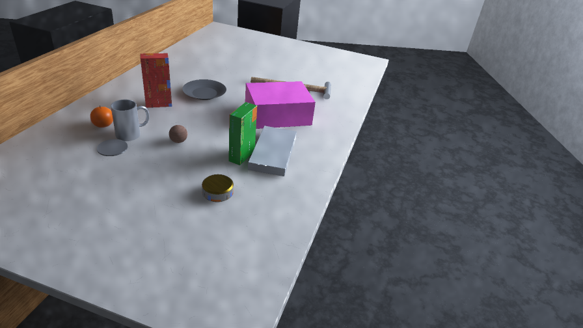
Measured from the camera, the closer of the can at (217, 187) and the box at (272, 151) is the can.
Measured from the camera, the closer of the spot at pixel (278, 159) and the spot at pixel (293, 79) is the spot at pixel (278, 159).
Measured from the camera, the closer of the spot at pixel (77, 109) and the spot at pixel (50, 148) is the spot at pixel (50, 148).
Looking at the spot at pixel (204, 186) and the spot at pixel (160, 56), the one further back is the spot at pixel (160, 56).
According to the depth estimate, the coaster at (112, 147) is 1.29 m from the camera.
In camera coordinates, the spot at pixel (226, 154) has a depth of 1.33 m.
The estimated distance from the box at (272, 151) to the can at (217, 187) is 0.25 m.
